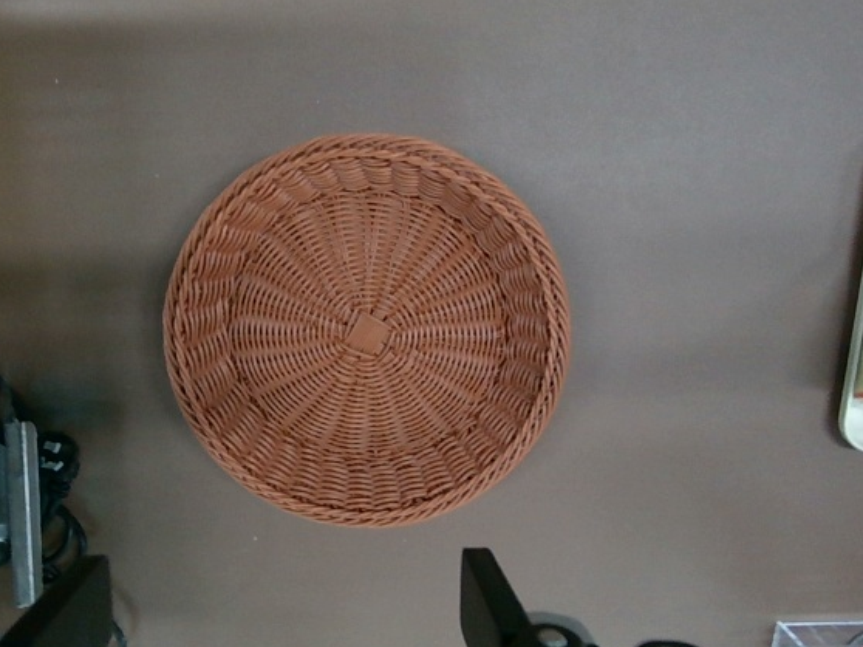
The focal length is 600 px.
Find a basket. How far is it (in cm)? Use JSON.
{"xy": [367, 330], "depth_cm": 47.7}
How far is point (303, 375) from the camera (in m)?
0.489
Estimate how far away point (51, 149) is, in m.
0.450
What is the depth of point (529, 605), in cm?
56.1
